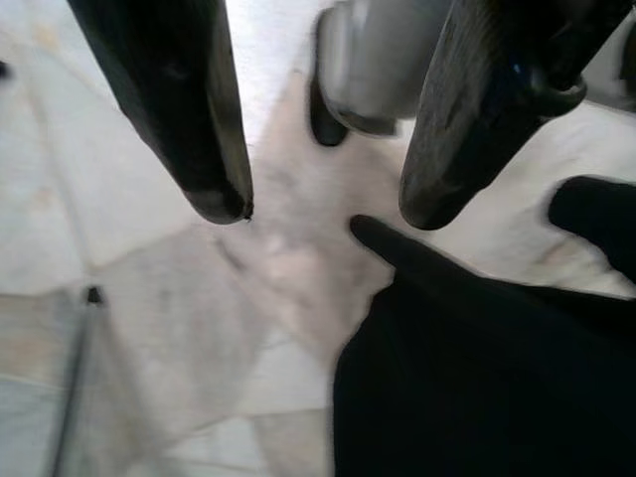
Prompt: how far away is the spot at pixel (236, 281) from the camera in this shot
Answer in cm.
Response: 63.2

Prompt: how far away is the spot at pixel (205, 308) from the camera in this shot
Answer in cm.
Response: 63.6

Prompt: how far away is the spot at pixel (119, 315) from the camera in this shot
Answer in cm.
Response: 62.5

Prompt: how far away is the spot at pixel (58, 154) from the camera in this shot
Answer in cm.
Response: 57.6

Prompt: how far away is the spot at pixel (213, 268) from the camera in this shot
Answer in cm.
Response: 62.6

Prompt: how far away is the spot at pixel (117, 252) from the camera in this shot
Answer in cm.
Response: 60.8

